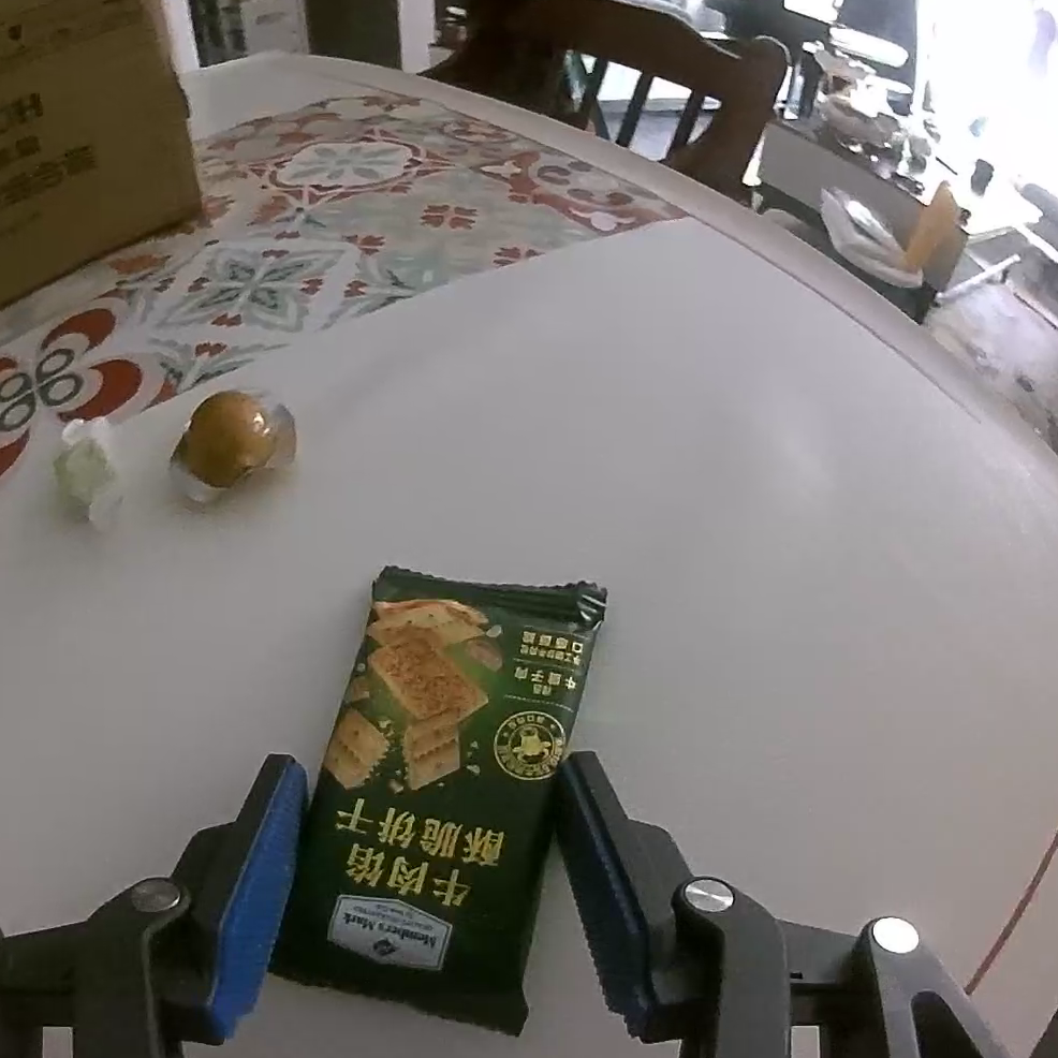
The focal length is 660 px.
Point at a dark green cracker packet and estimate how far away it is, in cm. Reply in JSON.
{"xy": [442, 775], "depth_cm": 11.6}
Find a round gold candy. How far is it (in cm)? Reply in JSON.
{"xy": [229, 439], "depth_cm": 16.2}
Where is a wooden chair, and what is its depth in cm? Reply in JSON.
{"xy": [645, 76], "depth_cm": 41.1}
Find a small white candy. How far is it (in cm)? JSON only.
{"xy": [87, 480], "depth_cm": 16.2}
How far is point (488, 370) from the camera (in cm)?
19.2
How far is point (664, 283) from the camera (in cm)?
22.2
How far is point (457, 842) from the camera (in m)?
0.109
